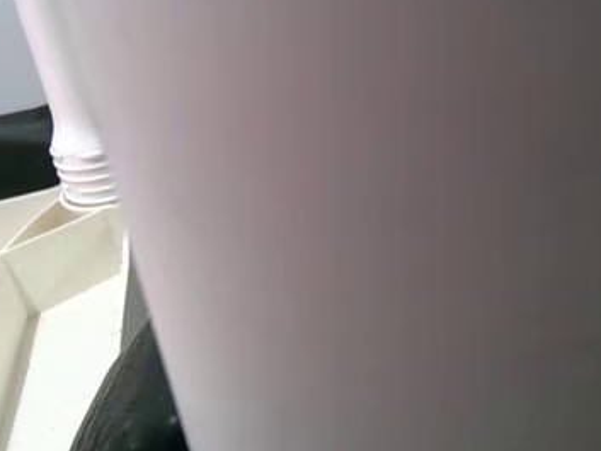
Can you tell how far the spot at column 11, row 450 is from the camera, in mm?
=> approx. 226 mm
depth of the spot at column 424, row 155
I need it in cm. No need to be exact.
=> approx. 4 cm
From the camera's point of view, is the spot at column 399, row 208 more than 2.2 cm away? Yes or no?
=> yes
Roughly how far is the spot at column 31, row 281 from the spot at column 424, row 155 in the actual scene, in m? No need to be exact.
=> approx. 0.26 m
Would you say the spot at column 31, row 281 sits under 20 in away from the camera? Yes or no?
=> yes
